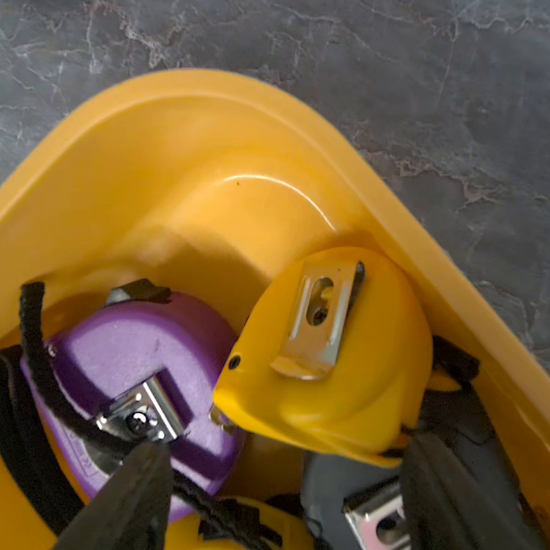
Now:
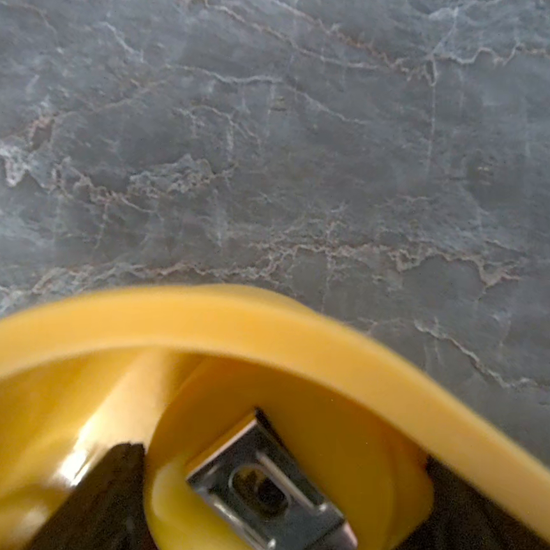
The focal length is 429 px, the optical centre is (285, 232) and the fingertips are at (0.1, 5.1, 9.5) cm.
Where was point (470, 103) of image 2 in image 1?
[480, 58]
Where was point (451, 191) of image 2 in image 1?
[452, 123]
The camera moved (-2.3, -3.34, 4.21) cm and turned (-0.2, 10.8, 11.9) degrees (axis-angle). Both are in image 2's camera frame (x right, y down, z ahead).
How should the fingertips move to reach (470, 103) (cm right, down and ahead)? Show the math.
Same point in image 1: (480, 58)
Lens distortion: small
Without the rotation = (480, 58) rotated by (0.2, -10.8, -11.9) degrees = (353, 40)
Parallax in x = 353 - 470 = -117 px
Pixels from centre = 353 - 285 = 68 px
Depth = (focal length × move right - pixels from centre × move ahead) / parallax = (429 × (-2.3) - 68 × 4.21) / (-117) = (-986.7 - 286.28) / (-117) = -1272.98 / (-117) = 10.9 cm
Right of the camera ≈ 4.7 cm
Down from the camera ≈ -3.1 cm
Offset = (right, down, depth) - fingertips = (4.7, -3.1, 10.9) - (0.1, 5.1, 9.5) = (4.6, -8.2, 1.4) cm
Between the fingers? no
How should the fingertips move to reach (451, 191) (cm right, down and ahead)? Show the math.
Same point in image 1: (452, 123)
Lens distortion: small
Without the rotation = (452, 123) rotated by (0.2, -10.8, -11.9) degrees = (340, 104)
Parallax in x = 340 - 451 = -111 px
Pixels from centre = 340 - 285 = 55 px
Depth = (focal length × move right - pixels from centre × move ahead) / parallax = (429 × (-2.3) - 55 × 4.21) / (-111) = (-986.7 - 231.55) / (-111) = -1218.25 / (-111) = 11.0 cm
Right of the camera = (x - centre x) × depth / focal length = (451 - 285) × 11.0 / 429 = 4.3 cm
Down from the camera = (y - centre y) × depth / focal length = (191 - 232) × 11.0 / 429 = -1.1 cm
Offset = (right, down, depth) - fingertips = (4.3, -1.1, 11.0) - (0.1, 5.1, 9.5) = (4.2, -6.2, 1.5) cm
Between the fingers? no
